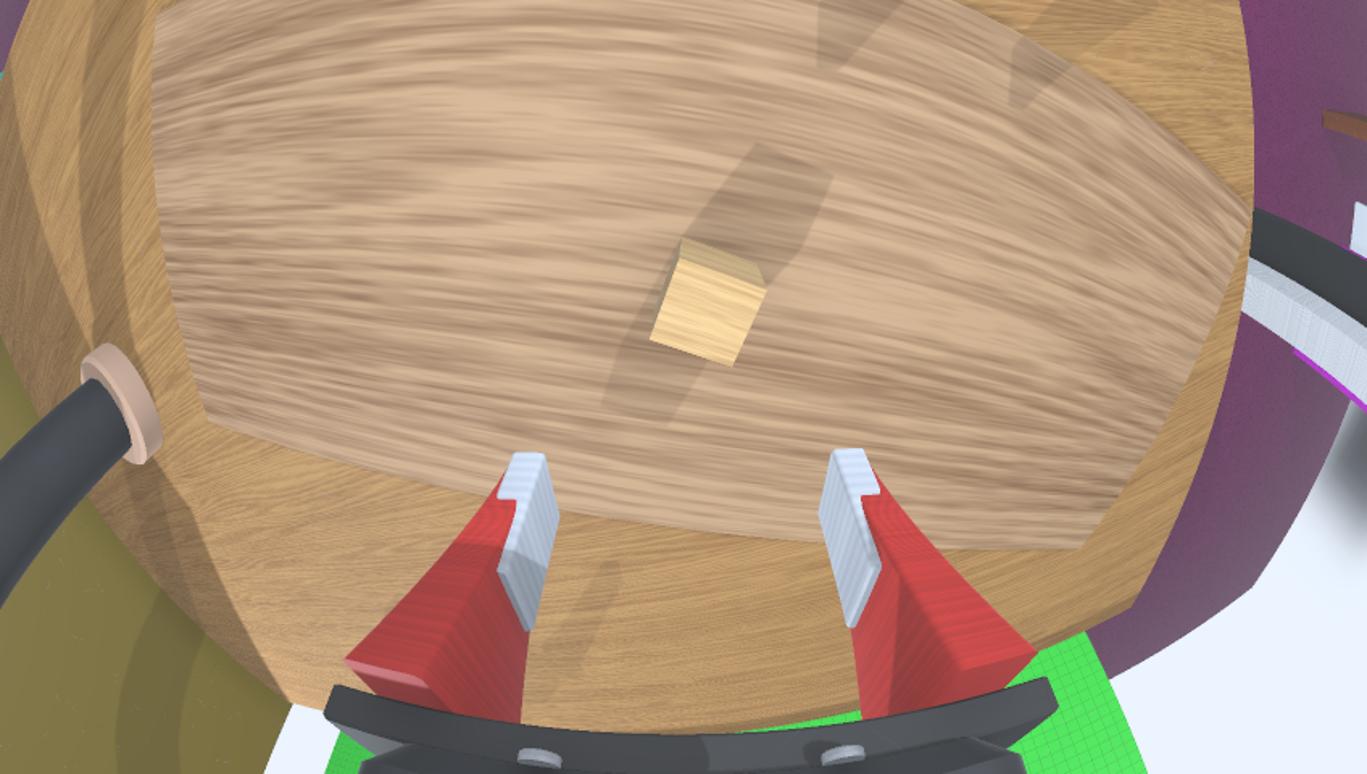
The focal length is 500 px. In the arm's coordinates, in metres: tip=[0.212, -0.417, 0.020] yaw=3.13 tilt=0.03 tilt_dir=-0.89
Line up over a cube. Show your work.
Cube: at (708, 302)
Where the gripper would land: (691, 327)
Gap right in the picture ~ 0.005 m
Gap up in the picture ~ 0.019 m
Picture right, in the arm's axes = (cos(yaw), sin(yaw)) = (cos(3.13), sin(3.13)) = (-1.000, 0.012)
Picture up, in the arm's axes = (-sin(yaw), cos(yaw)) = (-0.012, -1.000)
Move = gap right * picture right + gap up * picture up = 0.005 * (-1.000, 0.012) + 0.019 * (-0.012, -1.000) = (-0.005, -0.019) m
Target = tip + move = (0.212, -0.417) + (-0.005, -0.019) = (0.207, -0.436) m
Length of the move = sqrt((-0.005)**2 + (-0.019)**2) = 0.01965 m
Lined up before moving (within 0.02 m)? 0.01965 < 0.02, so yes
